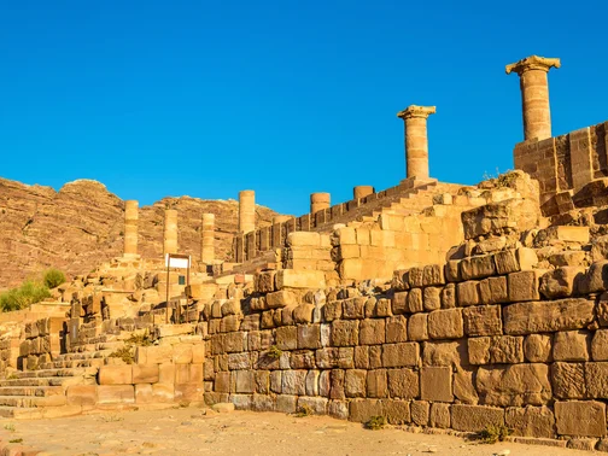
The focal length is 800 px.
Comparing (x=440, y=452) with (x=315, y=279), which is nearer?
(x=440, y=452)

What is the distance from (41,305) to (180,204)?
3438 centimetres

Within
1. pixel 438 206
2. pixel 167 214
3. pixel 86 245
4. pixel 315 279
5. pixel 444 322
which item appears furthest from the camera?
pixel 86 245

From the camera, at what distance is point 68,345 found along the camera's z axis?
22508mm

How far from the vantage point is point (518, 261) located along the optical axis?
345 inches

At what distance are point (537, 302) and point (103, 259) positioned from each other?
5388 centimetres

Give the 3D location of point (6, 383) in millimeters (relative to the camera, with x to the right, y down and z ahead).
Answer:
(-6633, 3458, 18024)

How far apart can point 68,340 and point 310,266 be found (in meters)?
10.7

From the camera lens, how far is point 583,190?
16.2m

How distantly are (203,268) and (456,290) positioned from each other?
28.4 metres

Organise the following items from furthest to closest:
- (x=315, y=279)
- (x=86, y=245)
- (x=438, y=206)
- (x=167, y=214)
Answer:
(x=86, y=245) > (x=167, y=214) > (x=438, y=206) > (x=315, y=279)

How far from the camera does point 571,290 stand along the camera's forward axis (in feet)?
27.0

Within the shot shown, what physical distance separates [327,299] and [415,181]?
12473mm

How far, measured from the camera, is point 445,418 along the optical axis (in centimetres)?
955

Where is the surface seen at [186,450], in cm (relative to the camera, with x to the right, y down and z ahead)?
(-135, 256, 928)

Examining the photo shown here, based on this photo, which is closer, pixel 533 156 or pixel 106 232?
pixel 533 156

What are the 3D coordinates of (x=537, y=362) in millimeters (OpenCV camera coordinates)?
(2481, 1430, 8529)

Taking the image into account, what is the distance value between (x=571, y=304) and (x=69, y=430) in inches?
293

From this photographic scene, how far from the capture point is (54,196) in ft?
217

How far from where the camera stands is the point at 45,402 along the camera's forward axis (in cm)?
1424

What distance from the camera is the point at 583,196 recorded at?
53.1 feet

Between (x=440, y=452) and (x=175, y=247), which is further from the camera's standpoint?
(x=175, y=247)

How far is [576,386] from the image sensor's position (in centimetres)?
803
